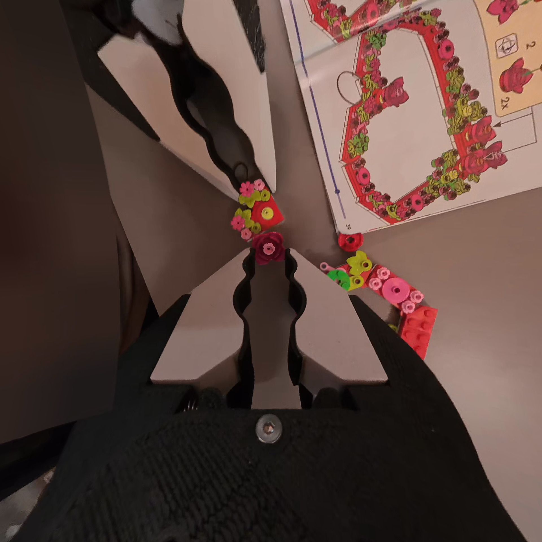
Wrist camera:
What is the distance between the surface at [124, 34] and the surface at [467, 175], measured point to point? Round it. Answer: 20 cm
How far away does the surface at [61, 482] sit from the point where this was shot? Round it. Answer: 5 cm
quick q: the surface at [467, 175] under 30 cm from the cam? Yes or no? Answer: yes
